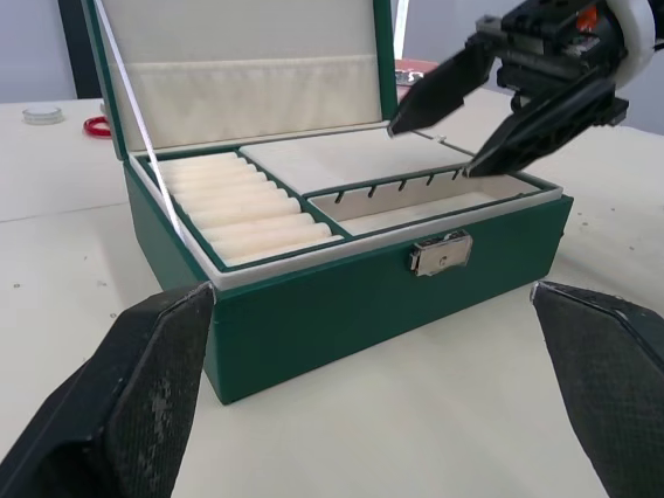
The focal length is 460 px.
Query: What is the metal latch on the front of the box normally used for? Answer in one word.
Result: Fastening
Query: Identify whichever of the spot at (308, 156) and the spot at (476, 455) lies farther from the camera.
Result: The spot at (308, 156).
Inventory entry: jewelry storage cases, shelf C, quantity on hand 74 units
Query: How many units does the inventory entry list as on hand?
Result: The entry lists 74 units on hand.
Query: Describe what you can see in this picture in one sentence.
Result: An open green jewelry box with a pale lining, padded ring rolls and compartments sits on a white table, with a second robot gripper reaching over it from the right.
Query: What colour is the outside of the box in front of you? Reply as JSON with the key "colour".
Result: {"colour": "green"}
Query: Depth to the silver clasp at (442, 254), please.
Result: 22.8 cm.
